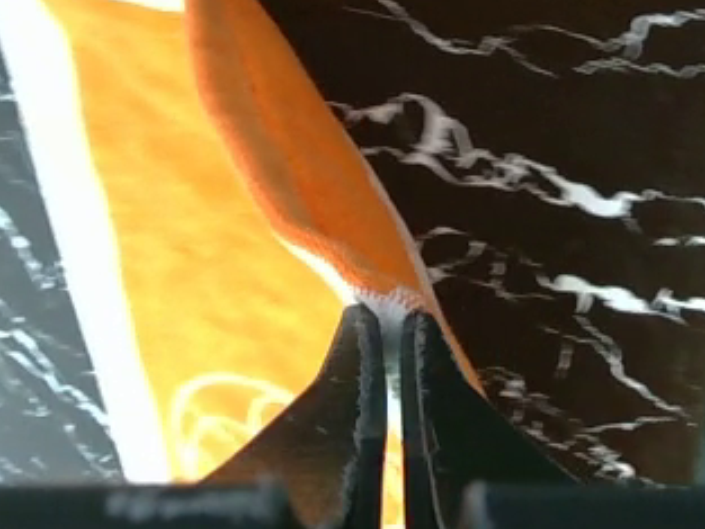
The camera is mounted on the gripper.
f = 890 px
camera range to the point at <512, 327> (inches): 11.9
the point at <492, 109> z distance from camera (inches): 10.2
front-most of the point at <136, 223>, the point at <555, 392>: point at <555, 392>
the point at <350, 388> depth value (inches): 4.2
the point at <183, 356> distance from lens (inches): 17.9
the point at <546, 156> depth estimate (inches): 10.0
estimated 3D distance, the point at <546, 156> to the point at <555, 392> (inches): 3.6
